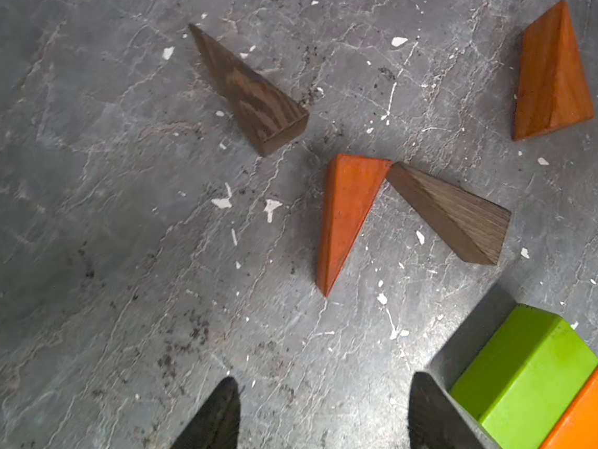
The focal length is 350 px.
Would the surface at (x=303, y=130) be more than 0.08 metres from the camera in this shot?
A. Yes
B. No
A.
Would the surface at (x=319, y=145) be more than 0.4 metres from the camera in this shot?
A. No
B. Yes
A.
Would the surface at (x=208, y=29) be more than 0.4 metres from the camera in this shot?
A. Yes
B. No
B.
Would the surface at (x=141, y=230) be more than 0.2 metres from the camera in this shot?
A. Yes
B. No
B.
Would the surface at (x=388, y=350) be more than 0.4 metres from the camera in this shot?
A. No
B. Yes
A.
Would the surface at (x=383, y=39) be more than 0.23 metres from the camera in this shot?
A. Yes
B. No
B.
